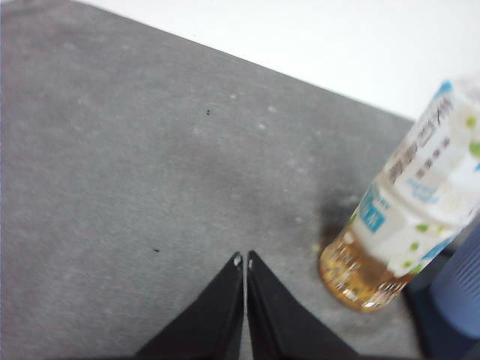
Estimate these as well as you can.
Q: Determine if the end effector, advanced 20 cm along its pointing direction, would still be short of the blue cup at (x=461, y=289).
Options: No | Yes
A: No
Q: The oolong bottle at (x=409, y=217) closer than 20 cm to the fingertips?
Options: Yes | No
A: Yes
Q: Measure the sideways offset of the blue cup at (x=461, y=289) from the jaws.
Options: right by 17 cm | left by 17 cm
A: right by 17 cm
